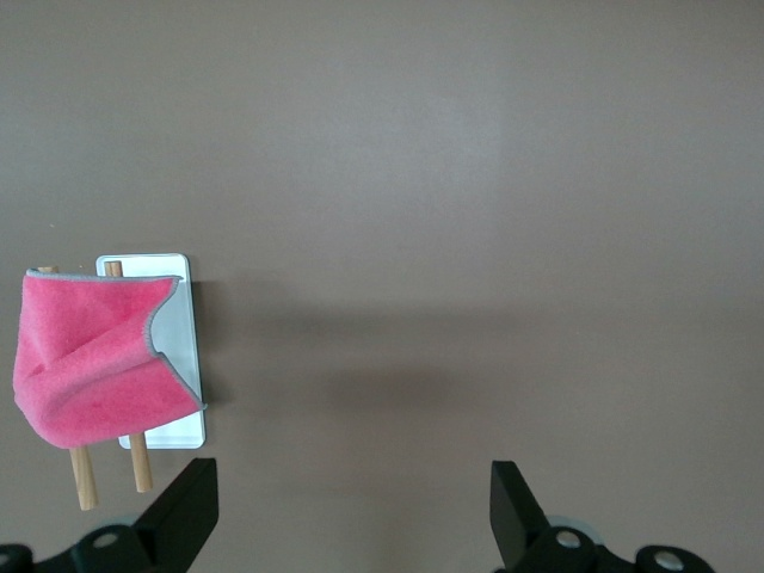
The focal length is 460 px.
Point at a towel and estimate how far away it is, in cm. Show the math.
Pixel: (93, 381)
Opposite edges: (85, 275), (115, 437)
Apparent size = √((115 − 85)² + (437 − 275)²) = 165 px
Physical size ≈ 16.1 cm
Distance = focal length × physical size / apparent size = 460 × 16.1 / 165 = 44.9 cm
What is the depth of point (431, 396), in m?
0.55
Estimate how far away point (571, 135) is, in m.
0.50
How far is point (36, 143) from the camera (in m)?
0.52
